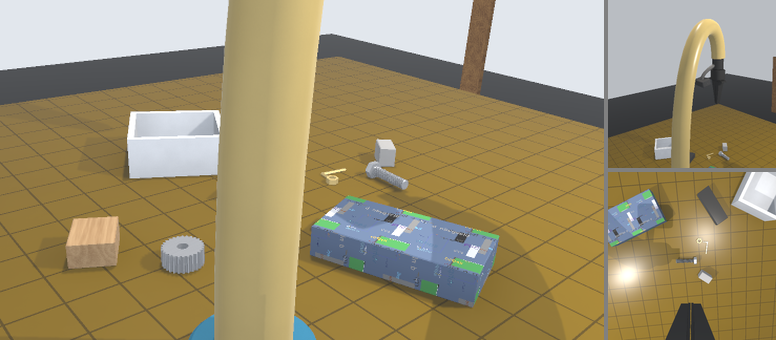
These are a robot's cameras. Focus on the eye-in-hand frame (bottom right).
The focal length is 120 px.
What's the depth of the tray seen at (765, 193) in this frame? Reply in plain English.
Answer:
About 31.8 cm.
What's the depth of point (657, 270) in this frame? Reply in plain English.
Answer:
About 35.8 cm.
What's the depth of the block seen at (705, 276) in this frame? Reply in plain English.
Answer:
About 33.8 cm.
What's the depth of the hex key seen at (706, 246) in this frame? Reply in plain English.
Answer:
About 34.3 cm.
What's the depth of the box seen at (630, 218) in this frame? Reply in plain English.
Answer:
About 29.5 cm.
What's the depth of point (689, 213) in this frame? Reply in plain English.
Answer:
About 32.6 cm.
